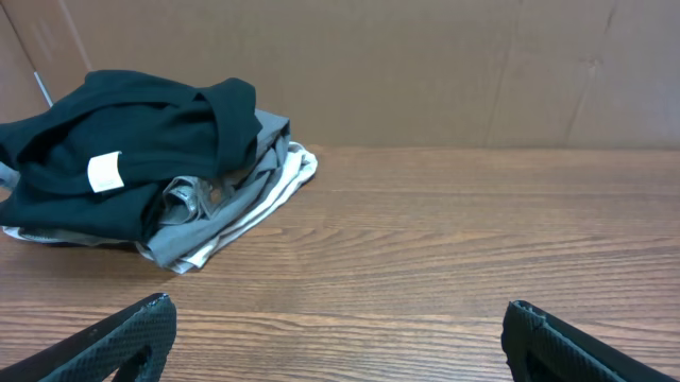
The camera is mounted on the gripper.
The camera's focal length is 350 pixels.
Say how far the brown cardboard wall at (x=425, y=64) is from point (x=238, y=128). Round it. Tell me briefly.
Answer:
The distance from the brown cardboard wall at (x=425, y=64) to point (x=238, y=128) is 0.33 m.
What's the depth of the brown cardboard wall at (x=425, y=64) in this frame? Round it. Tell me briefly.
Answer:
In camera coordinates, the brown cardboard wall at (x=425, y=64) has a depth of 0.54 m.
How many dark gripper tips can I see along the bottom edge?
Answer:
There are two dark gripper tips along the bottom edge.
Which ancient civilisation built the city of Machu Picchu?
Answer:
Machu Picchu was built by the Inca.
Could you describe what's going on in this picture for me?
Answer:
A loose pile of folded fabric, with a dark piece on top of grey and white ones, sits on the left of a wood-grain surface. A plain brown panel stands behind it, and the dark tips of a gripper poke in along the bottom edge. The rest of the surface is bare.
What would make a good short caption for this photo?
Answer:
Folded fabric on a wooden surface
